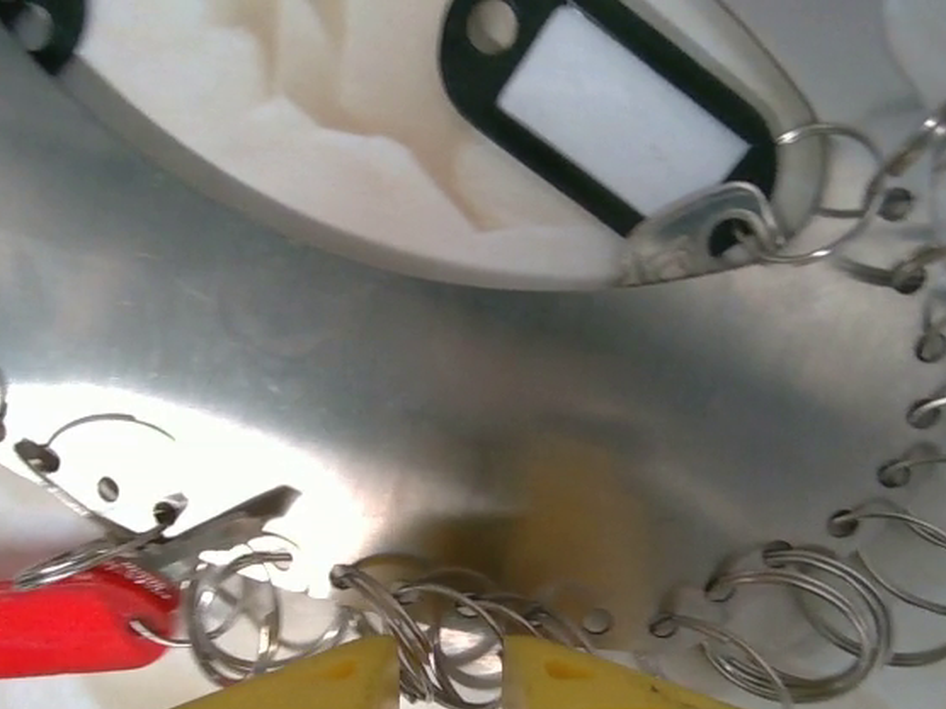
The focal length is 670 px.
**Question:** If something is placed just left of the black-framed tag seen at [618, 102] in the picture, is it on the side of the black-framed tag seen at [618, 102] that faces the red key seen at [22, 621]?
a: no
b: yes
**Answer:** b

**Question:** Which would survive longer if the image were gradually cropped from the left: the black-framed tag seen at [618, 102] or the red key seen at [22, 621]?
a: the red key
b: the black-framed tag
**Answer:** b

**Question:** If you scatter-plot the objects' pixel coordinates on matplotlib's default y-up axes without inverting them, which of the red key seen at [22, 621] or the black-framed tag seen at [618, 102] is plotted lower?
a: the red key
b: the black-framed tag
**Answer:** b

